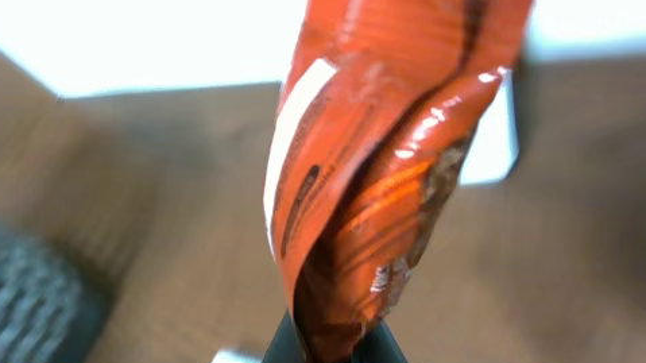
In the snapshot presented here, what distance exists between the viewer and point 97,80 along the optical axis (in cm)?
74.2

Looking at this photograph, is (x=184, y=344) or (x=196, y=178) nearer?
(x=184, y=344)

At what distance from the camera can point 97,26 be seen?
598mm

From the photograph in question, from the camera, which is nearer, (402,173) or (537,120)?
(402,173)

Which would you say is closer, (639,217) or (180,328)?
(639,217)

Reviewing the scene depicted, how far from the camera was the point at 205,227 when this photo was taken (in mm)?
492

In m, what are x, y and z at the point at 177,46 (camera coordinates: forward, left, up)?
(0.575, 0.193, 0.179)

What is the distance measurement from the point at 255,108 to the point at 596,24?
38.2cm

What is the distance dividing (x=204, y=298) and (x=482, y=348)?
265 mm

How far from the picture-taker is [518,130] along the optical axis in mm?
392

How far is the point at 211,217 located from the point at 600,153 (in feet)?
1.264

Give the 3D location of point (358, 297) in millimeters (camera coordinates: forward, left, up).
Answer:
(71, -6, -19)

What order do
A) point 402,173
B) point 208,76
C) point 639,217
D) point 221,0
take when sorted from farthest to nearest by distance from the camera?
point 208,76 → point 221,0 → point 639,217 → point 402,173

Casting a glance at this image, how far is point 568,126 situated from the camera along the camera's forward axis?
372 mm

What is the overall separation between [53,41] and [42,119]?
22.1 centimetres

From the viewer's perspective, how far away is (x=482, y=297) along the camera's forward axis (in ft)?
1.084

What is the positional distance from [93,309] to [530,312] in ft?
1.376

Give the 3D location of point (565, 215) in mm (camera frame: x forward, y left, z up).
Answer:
(335, -186, -26)

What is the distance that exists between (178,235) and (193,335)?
12.5 cm

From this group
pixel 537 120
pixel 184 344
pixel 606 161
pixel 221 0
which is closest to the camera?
pixel 606 161

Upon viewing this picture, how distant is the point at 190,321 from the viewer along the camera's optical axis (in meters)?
0.433

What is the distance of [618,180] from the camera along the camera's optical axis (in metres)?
0.332

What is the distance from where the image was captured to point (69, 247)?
0.579 m
